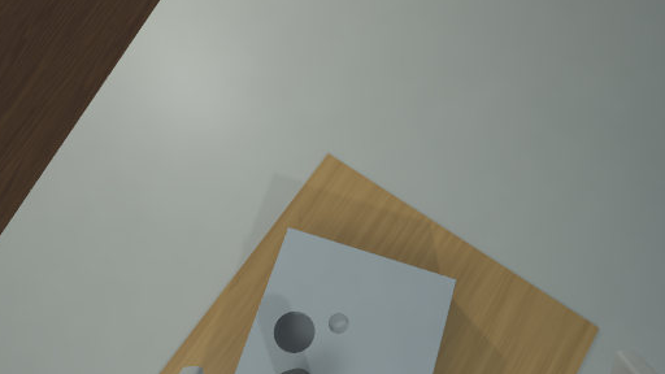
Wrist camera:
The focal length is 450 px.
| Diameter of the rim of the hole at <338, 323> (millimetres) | 16 mm |
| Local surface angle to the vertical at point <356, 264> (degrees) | 90 degrees |
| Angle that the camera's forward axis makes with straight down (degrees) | 21 degrees |
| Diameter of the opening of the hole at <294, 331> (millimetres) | 31 mm |
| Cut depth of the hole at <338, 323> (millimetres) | 4 mm |
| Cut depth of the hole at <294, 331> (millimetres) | 29 mm |
